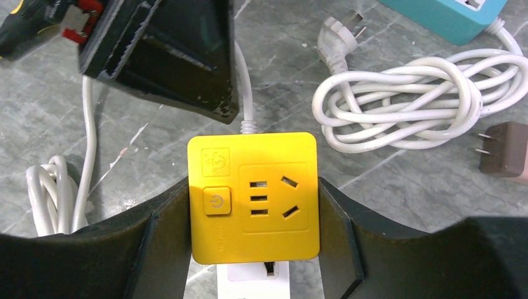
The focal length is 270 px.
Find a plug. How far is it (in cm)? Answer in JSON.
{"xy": [505, 146], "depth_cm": 20.1}
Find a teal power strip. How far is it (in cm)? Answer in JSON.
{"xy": [457, 18], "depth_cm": 21.6}
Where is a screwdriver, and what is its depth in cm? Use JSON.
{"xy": [24, 27], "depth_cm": 24.1}
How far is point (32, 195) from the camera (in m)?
0.21
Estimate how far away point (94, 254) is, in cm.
6.0
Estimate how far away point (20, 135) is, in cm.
24.4
